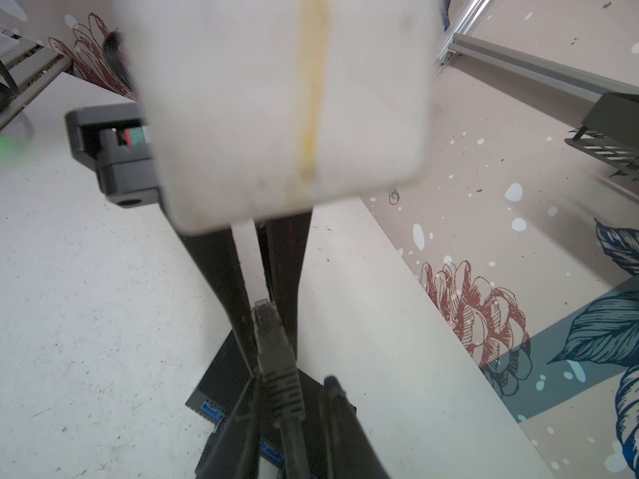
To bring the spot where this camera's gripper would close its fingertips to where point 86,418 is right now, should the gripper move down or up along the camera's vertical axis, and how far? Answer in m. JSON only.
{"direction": "down", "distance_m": 0.063}

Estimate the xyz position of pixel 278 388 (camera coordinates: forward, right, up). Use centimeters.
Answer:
(8.9, -1.4, -4.6)

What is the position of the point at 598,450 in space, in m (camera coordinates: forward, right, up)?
(0.428, 0.391, -0.280)

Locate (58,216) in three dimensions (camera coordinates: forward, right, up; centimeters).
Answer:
(24.4, -26.2, 2.1)

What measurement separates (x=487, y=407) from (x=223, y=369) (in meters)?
0.425

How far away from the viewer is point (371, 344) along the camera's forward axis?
0.387 meters

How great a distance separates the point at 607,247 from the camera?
1.520ft

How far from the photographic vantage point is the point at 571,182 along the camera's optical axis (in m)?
0.509

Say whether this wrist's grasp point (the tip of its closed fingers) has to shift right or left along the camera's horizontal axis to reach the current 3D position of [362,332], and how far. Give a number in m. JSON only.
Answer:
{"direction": "right", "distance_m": 0.070}

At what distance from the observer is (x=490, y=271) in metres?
0.570

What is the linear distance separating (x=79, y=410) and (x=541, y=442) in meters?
0.621

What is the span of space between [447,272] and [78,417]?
0.642 metres

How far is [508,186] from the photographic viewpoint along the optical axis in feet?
1.892

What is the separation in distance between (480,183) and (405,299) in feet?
0.977

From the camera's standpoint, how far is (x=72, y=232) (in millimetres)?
243

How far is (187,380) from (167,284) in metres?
0.094

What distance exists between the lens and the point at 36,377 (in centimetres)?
16.4

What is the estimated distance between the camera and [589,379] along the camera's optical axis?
0.448m

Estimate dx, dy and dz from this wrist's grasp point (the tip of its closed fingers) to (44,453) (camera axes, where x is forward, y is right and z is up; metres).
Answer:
(0.052, -0.154, -0.071)

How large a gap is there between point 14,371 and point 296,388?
0.687 ft

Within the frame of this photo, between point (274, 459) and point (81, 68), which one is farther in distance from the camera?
point (81, 68)

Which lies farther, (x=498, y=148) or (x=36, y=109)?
(x=498, y=148)

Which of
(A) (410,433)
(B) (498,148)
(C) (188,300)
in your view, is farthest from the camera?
(B) (498,148)

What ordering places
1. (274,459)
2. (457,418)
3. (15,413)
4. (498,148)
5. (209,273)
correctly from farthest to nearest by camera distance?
(498,148), (457,418), (274,459), (15,413), (209,273)

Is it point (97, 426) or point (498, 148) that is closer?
point (97, 426)

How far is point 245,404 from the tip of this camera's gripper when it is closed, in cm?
2.1

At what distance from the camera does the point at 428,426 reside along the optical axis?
0.342 m
